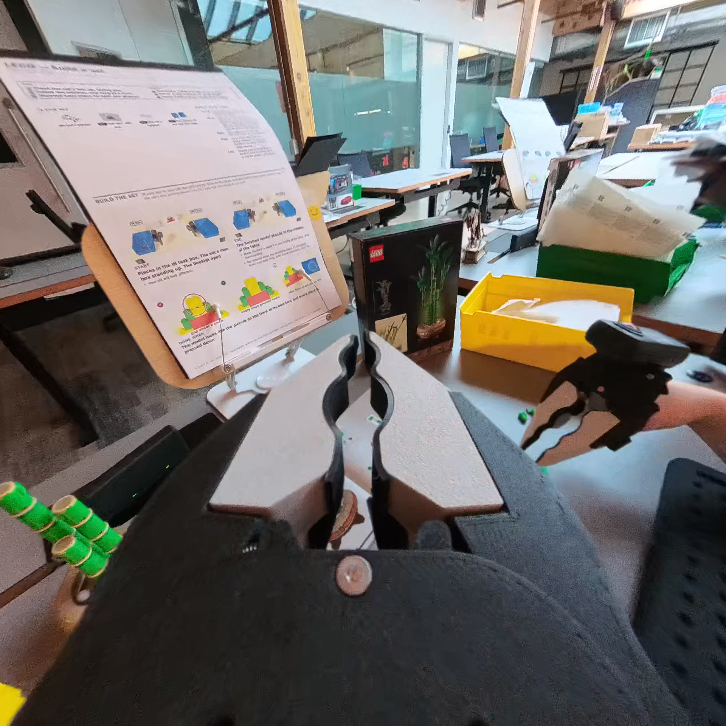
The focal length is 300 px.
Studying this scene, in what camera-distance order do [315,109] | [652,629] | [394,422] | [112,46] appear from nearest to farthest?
[394,422] → [652,629] → [112,46] → [315,109]

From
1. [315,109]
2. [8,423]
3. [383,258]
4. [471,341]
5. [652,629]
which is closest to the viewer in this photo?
[652,629]

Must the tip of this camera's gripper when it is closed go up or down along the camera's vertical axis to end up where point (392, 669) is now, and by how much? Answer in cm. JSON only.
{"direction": "down", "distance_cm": 5.5}

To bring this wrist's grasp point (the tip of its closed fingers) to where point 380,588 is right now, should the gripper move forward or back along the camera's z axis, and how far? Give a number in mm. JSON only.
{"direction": "back", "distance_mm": 104}

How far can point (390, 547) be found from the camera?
1.160ft

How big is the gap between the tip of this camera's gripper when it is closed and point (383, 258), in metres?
0.379

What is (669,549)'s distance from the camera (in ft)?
1.034

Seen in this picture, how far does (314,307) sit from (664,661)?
21.74 inches

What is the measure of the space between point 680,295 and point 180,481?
3.480 feet

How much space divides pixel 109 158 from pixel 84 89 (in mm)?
102

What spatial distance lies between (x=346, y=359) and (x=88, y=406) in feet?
7.443

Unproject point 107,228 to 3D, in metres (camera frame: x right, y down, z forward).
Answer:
(-0.297, -0.157, 0.355)

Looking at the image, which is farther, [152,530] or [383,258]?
[383,258]

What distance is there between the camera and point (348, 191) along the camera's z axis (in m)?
2.196

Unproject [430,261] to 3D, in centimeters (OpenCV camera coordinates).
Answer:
(11.8, -17.8, 53.3)

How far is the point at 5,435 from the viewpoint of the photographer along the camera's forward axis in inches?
63.41

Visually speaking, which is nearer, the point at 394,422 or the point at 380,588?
the point at 380,588

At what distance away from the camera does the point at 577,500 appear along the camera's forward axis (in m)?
0.383

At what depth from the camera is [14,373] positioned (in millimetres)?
2096

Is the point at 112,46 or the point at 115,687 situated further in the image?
the point at 112,46

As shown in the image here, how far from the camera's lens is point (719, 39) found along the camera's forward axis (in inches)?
173.42

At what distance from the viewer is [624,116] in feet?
15.648

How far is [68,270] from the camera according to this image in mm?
1295

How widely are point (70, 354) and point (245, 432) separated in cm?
301.8

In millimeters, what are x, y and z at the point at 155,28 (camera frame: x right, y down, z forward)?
(-2157, -3474, 3167)

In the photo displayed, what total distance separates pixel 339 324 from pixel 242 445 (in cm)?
73.1

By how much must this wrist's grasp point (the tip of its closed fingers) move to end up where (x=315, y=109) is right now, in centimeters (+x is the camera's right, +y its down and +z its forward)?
(-64.2, -345.2, 400.6)
